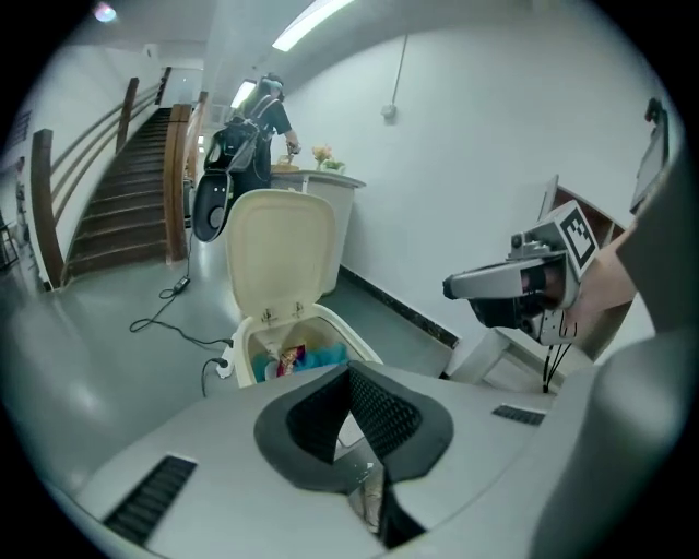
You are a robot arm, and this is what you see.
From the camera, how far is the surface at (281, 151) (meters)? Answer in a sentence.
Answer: The range from the camera to the surface at (281, 151) is 2.011 meters.
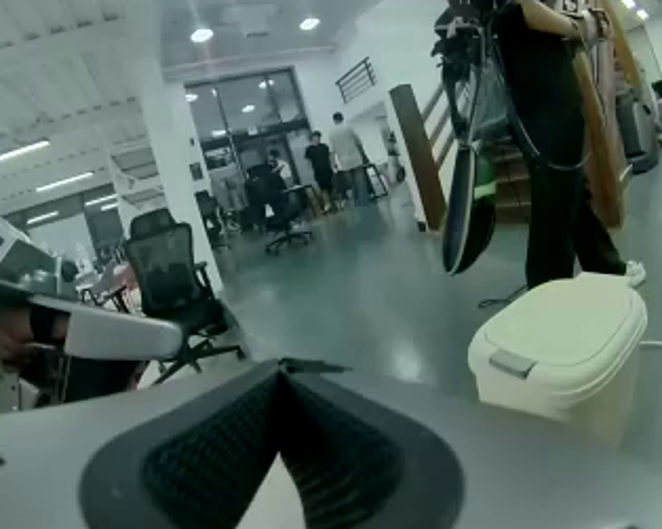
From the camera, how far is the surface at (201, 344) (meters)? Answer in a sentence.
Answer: The range from the camera to the surface at (201, 344) is 2.170 meters.
